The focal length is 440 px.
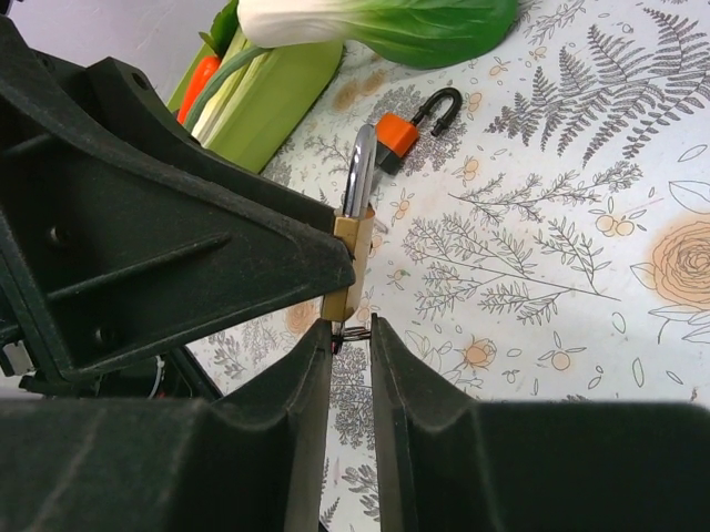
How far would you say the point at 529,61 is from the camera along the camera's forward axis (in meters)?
0.302

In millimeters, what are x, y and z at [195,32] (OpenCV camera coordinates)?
(-274, -409, 741)

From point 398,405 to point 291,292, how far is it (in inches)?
2.14

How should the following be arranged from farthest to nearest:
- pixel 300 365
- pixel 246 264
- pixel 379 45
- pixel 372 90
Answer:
pixel 372 90, pixel 379 45, pixel 246 264, pixel 300 365

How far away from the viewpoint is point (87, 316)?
0.393ft

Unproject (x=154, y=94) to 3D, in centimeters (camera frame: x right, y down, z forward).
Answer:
(-8.1, -7.1, 17.5)

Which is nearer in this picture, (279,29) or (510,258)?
(510,258)

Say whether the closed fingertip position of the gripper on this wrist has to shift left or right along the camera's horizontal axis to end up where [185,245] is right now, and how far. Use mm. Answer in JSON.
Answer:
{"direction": "left", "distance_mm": 45}

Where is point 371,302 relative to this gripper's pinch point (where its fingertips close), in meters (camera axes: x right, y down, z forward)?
(0.013, 0.005, 0.185)

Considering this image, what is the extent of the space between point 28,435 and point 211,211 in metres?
0.091

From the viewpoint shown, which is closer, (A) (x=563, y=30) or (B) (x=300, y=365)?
(B) (x=300, y=365)

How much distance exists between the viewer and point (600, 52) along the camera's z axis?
0.265 metres

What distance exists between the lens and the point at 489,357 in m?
0.251

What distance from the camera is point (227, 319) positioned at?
4.77 inches

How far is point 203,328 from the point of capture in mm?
121

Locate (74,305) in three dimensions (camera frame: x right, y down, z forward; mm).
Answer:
(-76, 9, 117)

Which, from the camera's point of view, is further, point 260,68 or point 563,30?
point 260,68

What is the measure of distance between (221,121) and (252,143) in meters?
0.045

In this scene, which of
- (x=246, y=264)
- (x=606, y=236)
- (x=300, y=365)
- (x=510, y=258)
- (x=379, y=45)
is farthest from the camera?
(x=379, y=45)

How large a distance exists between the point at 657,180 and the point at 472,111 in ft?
0.477

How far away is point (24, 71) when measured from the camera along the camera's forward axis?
110 millimetres

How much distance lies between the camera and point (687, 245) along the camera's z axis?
0.200m

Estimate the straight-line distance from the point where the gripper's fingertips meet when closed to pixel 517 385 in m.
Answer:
0.131

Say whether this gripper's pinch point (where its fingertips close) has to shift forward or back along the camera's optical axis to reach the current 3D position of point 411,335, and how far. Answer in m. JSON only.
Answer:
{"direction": "forward", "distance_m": 0.147}

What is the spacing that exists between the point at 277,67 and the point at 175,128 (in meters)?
0.316

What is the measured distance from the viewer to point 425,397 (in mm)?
81

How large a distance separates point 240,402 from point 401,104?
0.363 meters
